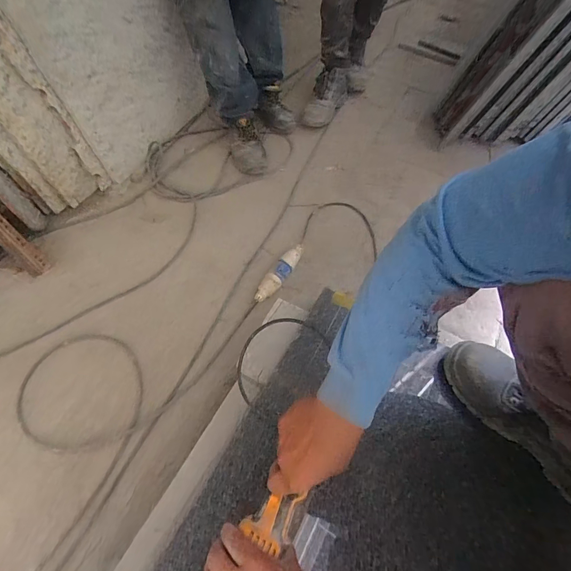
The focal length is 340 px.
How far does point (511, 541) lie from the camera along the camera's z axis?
1.669 ft

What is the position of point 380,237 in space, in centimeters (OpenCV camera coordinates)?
(28.4, -14.8, 103.1)

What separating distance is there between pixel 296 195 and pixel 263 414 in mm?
728

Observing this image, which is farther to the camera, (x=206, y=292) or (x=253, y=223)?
(x=253, y=223)

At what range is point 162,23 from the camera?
1.039m

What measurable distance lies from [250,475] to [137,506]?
30.6 cm

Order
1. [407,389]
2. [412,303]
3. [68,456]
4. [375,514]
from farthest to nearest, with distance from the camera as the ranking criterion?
1. [68,456]
2. [407,389]
3. [375,514]
4. [412,303]

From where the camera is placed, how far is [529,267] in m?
0.262

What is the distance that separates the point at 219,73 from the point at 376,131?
0.619 meters

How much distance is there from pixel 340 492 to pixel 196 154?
3.660ft

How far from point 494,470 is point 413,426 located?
13.1cm

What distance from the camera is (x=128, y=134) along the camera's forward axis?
1.083 metres

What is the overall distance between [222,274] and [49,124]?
61.3 cm

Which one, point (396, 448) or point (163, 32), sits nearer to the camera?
point (396, 448)

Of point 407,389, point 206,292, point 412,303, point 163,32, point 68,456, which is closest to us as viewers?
point 412,303

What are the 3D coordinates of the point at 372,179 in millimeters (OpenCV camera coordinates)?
(290, -359, 1143)

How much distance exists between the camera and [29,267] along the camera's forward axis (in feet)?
3.048

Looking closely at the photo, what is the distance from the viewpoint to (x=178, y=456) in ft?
2.382

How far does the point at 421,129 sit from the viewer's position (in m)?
1.367

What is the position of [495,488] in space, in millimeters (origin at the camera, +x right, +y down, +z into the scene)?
(321, 309, 541)

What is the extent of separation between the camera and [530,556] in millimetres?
502

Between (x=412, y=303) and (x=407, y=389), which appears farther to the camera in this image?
(x=407, y=389)

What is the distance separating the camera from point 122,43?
973 millimetres
